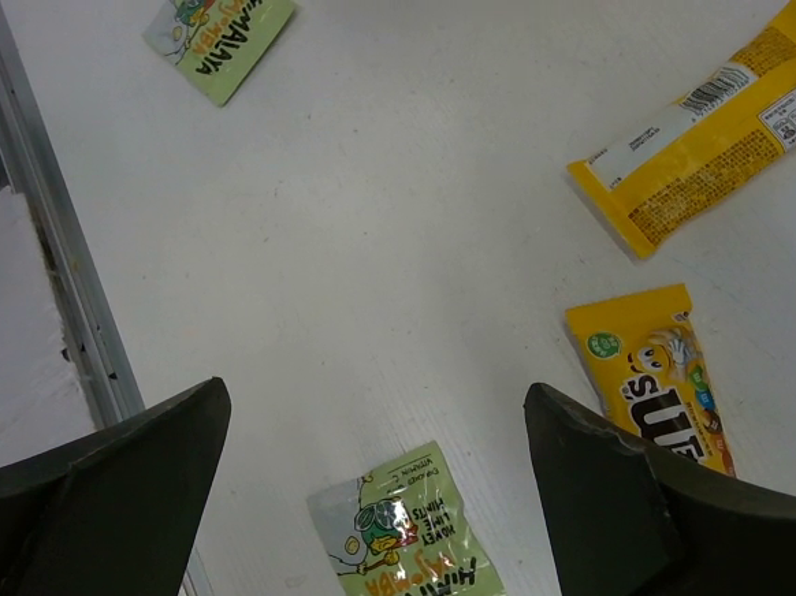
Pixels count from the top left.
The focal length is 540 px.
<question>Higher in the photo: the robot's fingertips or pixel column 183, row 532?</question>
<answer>The robot's fingertips are higher in the photo.</answer>
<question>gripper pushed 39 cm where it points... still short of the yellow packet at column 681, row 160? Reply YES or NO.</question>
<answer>NO</answer>
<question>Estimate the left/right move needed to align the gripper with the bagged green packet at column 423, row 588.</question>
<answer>That's 2.0 cm to the right.</answer>
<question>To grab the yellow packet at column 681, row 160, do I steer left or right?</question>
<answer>Hmm, right.</answer>
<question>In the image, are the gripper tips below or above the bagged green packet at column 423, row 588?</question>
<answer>In the image, the gripper tips are above the bagged green packet at column 423, row 588.</answer>
